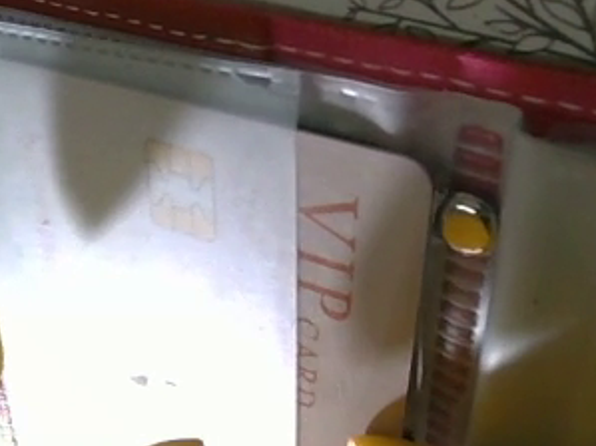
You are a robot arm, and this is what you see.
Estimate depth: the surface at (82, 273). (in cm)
Around 10.7 cm.
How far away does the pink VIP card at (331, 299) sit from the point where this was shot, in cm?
Around 8.7 cm.
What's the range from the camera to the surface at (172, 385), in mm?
Around 110 mm.
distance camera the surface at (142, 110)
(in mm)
Around 86 mm.
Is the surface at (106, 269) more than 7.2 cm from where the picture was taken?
Yes.
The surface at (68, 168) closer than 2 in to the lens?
No.
